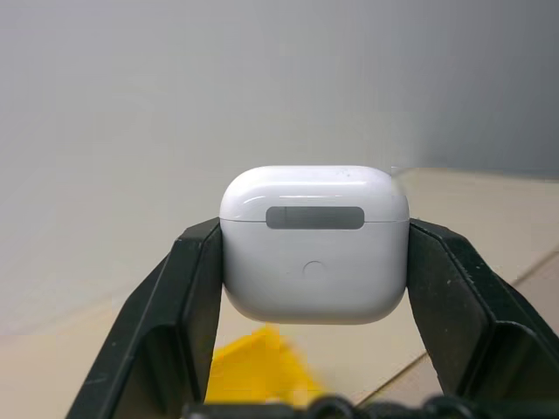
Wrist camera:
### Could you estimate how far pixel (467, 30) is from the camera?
31.5 inches.

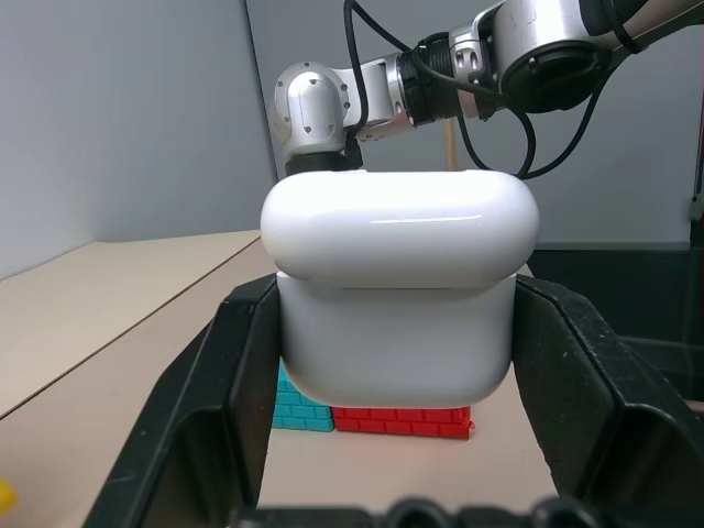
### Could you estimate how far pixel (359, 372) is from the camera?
3.6 inches.

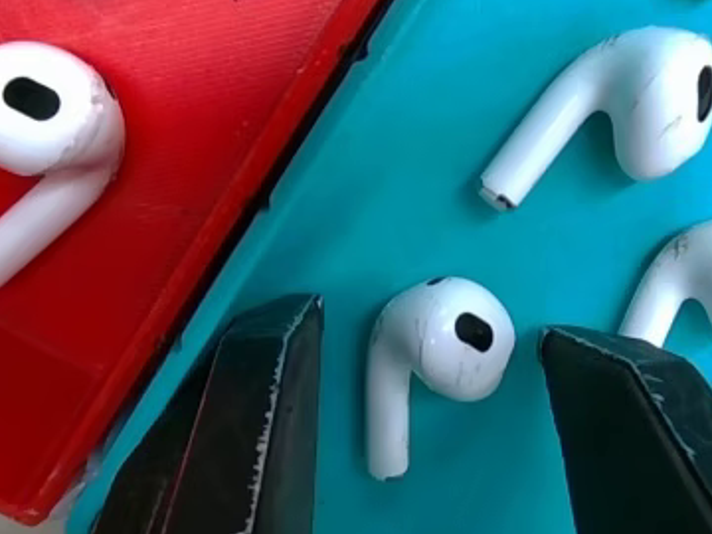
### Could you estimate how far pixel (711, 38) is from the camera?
3.9 inches.

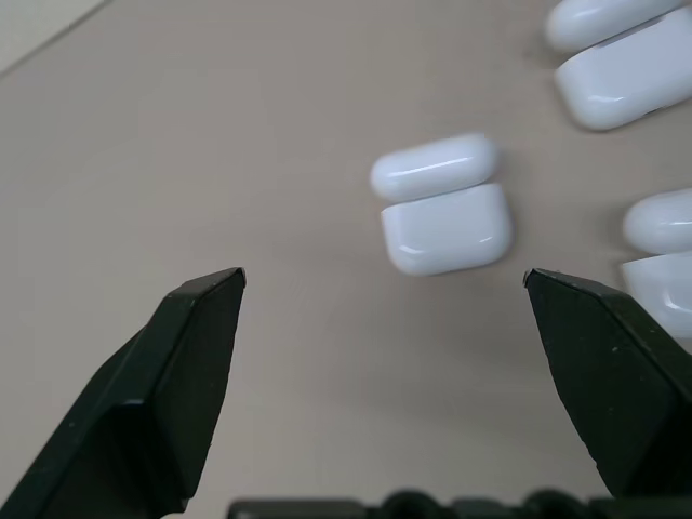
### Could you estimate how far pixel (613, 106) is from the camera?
6.1 inches.

